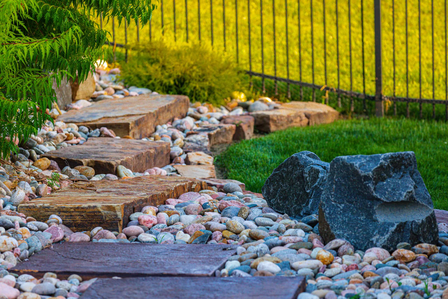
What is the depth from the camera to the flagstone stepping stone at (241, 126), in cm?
1085.9
